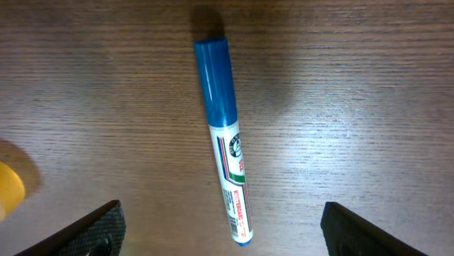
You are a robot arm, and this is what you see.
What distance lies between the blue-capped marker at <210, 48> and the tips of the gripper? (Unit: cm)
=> 6.6
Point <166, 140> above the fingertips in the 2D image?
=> yes
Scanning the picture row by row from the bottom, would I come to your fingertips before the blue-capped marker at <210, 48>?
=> yes
